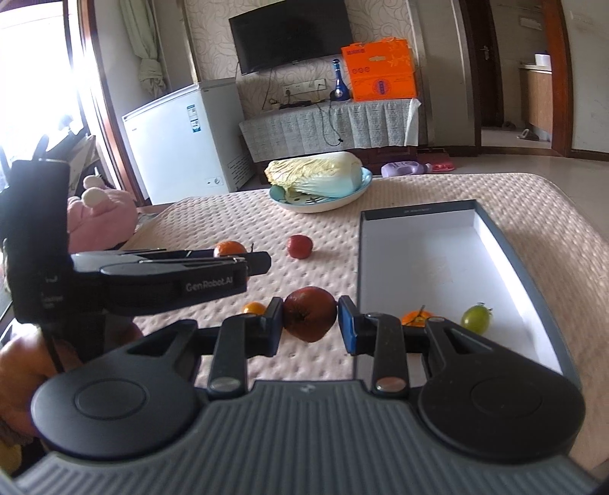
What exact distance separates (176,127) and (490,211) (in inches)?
77.26

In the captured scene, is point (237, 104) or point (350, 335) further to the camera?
point (237, 104)

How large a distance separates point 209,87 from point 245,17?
723 millimetres

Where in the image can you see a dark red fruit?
(309,310)

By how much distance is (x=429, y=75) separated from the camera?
5.562 ft

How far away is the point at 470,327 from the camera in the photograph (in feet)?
0.687

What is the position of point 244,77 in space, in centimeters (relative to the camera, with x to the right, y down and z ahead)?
(-53.2, -130.5, 205.4)

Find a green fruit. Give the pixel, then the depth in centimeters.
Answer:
(476,319), 20.9 centimeters

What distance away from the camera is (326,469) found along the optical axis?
0.034 m

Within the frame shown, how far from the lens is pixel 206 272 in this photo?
0.141m

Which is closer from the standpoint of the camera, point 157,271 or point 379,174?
point 157,271

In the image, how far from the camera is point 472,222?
1.189 ft

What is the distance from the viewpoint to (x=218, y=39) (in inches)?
75.19

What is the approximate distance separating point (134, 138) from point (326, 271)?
220.1 cm

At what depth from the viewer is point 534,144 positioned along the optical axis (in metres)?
1.979

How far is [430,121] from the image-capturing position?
1.881 m

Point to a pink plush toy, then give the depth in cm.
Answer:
[99,221], 48.7 cm

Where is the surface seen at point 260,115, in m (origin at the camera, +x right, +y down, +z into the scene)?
(-0.372, -0.904, 2.008)

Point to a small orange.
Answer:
(254, 307)

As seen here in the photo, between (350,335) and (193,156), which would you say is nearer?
(350,335)

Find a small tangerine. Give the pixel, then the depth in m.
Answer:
[418,317], 0.216 m

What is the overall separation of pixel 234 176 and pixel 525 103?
330.7cm
